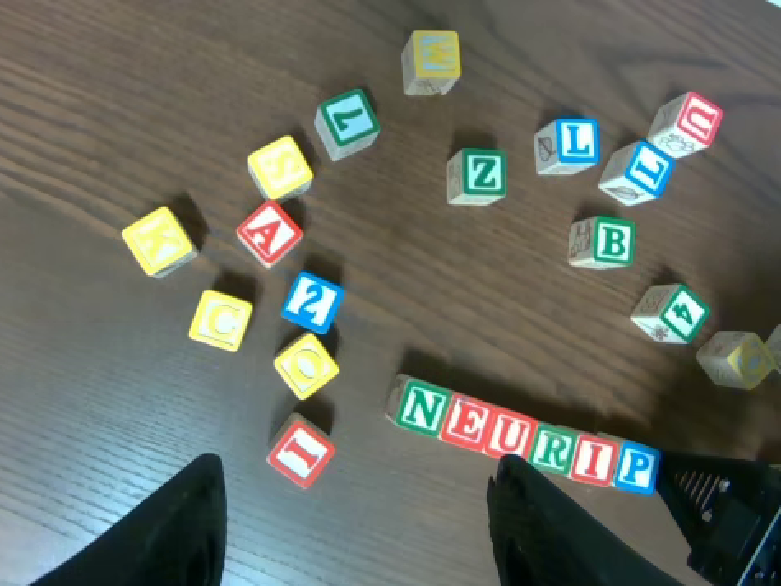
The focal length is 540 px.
the blue-lettered cube at (568,147) left-right offset from the fingertips: Right 141 mm
the yellow cube at (305,364) forward distance from tips along the gripper's axis: 197 mm
the blue-lettered cube at (568,147) offset from the jaw tips along pointing direction: 288 mm
gripper lateral delta to the yellow cube at (305,364): Left 29 mm
the blue-lettered cube at (568,147) offset above or below gripper aim (wrist camera): Up 6 mm
